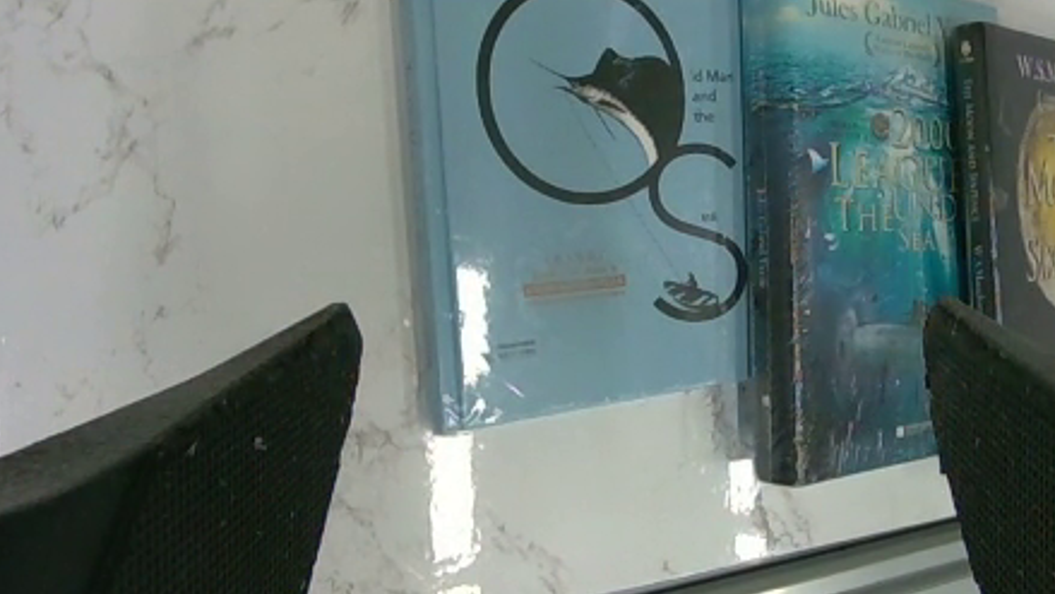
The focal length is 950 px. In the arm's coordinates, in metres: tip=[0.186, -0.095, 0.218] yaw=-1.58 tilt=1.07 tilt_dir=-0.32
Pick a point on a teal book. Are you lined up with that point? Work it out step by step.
Teal book: pixel (573, 39)
Going straight down, the gripper lands at: (354, 307)
Error right in the picture ≈ 0.078 m
Error up in the picture ≈ 0.104 m
Picture right, in the arm's axes = (cos(yaw), sin(yaw)) = (cos(-1.58), sin(-1.58)) = (-0.009, -1.000)
Picture up, in the arm's axes = (-sin(yaw), cos(yaw)) = (1.000, -0.009)
Move = error right * picture right + error up * picture up = 0.078 * (-0.009, -1.000) + 0.104 * (1.000, -0.009) = (0.103, -0.079) m
Goal = tip + move = (0.186, -0.095) + (0.103, -0.079) = (0.289, -0.174) m
Length of the move = sqrt(0.103^2 + (-0.079)^2) = 0.130 m
Lined up (within 0.02 m)? 0.130 >= 0.02, so no
